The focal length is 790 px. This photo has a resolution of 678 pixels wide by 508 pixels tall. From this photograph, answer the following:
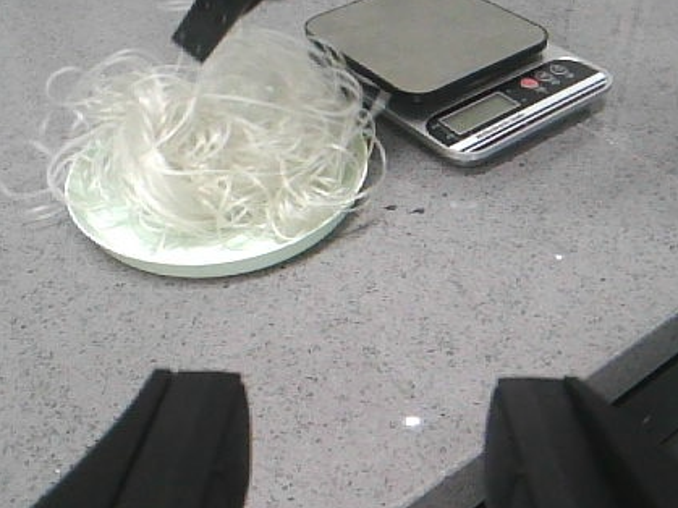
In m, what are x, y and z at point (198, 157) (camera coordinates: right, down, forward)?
(-0.076, -0.052, 0.431)

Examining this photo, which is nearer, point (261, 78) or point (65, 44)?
point (261, 78)

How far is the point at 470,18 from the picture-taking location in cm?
58.2

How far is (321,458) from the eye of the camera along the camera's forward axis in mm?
354

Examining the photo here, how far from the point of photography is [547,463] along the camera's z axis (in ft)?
0.31

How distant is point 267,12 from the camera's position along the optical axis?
27.37 inches

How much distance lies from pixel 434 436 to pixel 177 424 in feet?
0.90

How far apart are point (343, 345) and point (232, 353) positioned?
56 millimetres

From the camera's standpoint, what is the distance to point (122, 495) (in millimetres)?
85

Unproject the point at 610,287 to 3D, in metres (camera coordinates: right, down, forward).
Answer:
(0.145, 0.018, 0.418)

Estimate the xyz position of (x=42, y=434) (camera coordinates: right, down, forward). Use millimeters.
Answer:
(-136, 83, 376)

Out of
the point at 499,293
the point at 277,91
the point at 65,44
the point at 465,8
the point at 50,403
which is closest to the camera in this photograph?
the point at 50,403

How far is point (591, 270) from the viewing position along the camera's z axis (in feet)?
1.41

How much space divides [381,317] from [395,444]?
77 mm

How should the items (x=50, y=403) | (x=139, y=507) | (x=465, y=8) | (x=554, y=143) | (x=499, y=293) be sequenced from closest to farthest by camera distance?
(x=139, y=507) → (x=50, y=403) → (x=499, y=293) → (x=554, y=143) → (x=465, y=8)

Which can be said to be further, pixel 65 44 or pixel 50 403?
pixel 65 44

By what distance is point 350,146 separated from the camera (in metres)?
0.48

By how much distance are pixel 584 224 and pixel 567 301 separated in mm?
66

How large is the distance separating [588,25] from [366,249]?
1.060 ft

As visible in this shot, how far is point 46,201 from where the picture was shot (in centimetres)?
50.9

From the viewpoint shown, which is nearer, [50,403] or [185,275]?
[50,403]

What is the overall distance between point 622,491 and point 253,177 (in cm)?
36.0

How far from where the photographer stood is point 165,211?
0.44 m
